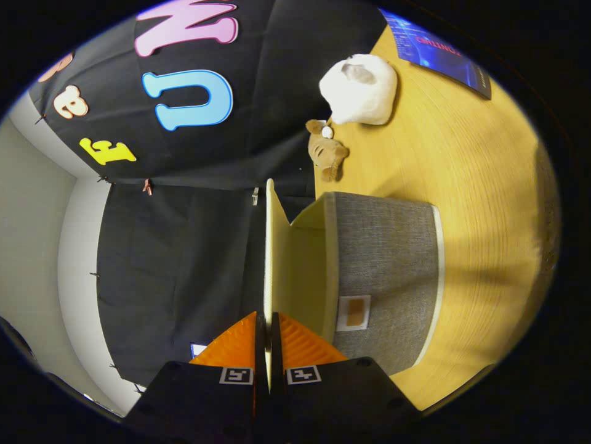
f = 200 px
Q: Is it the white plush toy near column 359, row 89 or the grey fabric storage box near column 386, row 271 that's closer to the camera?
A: the grey fabric storage box
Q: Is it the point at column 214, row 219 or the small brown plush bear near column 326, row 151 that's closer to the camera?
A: the small brown plush bear near column 326, row 151
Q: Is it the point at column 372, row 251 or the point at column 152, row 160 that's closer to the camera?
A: the point at column 372, row 251
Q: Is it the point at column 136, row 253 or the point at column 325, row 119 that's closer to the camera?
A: the point at column 325, row 119
